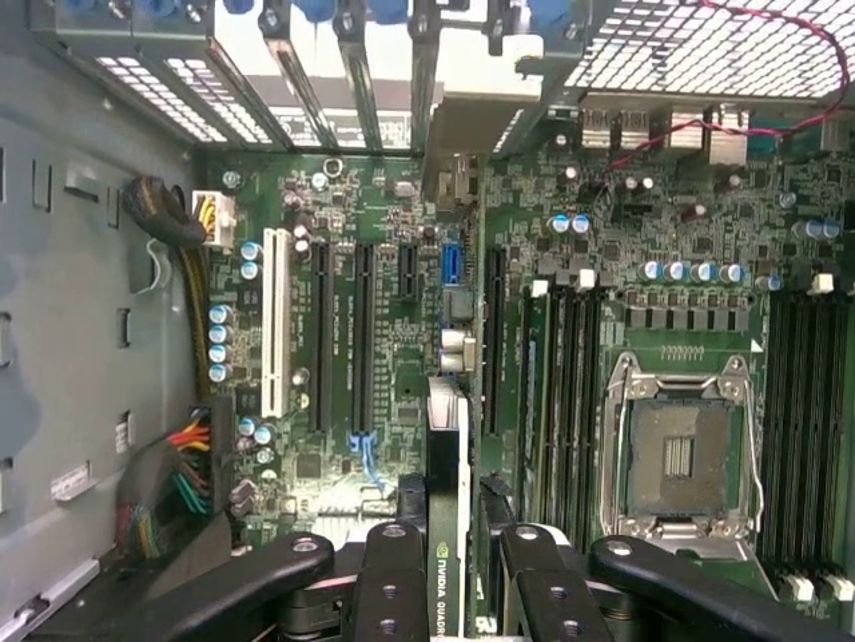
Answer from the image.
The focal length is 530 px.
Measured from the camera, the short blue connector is two hundred forty-nine millimetres away.
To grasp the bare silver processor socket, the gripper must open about seventy-seven millimetres.
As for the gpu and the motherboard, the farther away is the motherboard.
